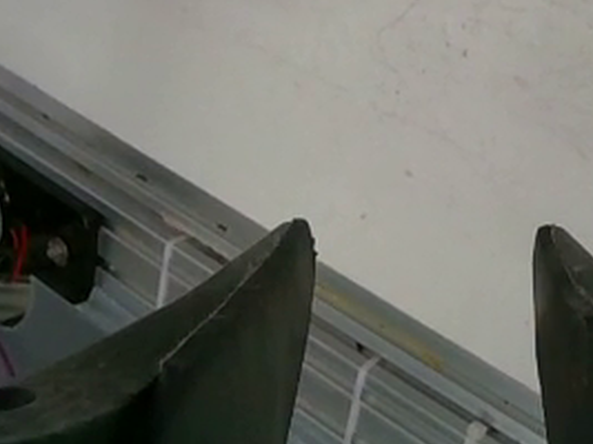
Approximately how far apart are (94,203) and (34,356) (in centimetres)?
15.6

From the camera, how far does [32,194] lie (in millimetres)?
609

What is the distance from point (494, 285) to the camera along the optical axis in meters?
0.392

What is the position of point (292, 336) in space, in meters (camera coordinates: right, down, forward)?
(0.000, 0.017, 0.137)

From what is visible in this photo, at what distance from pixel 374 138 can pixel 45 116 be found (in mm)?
271

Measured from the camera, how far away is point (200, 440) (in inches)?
3.61

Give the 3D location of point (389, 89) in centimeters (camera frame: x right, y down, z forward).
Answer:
(4.4, -6.2, 40.2)

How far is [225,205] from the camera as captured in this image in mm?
500

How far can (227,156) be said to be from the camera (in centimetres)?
48.6

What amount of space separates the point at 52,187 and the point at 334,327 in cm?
23.2

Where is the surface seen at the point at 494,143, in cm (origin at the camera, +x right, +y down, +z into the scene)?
(8.6, -3.4, 37.2)

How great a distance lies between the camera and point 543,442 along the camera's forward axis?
0.400 meters

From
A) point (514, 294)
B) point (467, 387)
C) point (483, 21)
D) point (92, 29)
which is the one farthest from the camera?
point (92, 29)

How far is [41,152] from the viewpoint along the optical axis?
0.615m

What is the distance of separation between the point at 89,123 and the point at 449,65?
26.9 cm

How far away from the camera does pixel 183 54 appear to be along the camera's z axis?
0.490m

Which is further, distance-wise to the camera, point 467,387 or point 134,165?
point 134,165

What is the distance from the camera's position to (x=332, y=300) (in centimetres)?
46.8

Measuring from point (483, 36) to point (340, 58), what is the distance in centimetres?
8.0

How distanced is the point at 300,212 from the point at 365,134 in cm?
6.3

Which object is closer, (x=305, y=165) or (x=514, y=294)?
(x=514, y=294)

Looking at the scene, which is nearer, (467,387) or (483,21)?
(483,21)

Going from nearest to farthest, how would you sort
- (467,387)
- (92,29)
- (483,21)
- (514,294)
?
(483,21) < (514,294) < (467,387) < (92,29)
